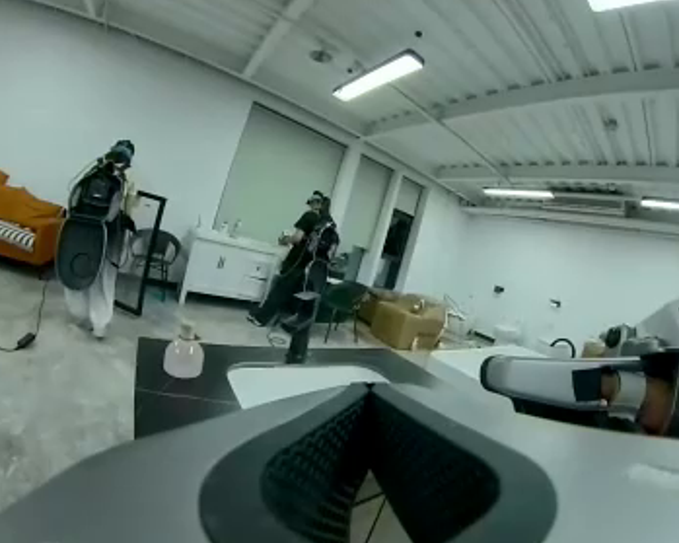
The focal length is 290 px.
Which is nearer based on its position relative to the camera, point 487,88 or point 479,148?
point 487,88

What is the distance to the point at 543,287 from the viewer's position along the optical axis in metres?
4.16

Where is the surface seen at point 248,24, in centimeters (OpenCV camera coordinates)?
(-92.4, -233.5, 220.7)

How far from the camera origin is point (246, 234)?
3691mm

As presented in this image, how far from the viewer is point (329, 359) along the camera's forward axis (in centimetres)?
85.6

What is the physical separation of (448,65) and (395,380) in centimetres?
263.4

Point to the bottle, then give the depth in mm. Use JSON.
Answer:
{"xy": [181, 357], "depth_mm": 525}

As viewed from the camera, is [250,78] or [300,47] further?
[250,78]

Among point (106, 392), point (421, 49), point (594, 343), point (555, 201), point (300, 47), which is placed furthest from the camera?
point (555, 201)

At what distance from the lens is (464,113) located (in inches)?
101.80

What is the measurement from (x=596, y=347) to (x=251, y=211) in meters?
4.91

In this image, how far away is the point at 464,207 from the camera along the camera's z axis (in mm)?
4800

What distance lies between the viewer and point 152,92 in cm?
266.8

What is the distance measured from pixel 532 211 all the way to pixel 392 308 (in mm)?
2832

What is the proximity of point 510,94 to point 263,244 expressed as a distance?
304.4cm

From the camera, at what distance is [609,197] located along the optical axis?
3088 millimetres

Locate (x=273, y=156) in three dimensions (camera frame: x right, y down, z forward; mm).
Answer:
(-884, -1496, 3641)

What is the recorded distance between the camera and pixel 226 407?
48.8cm
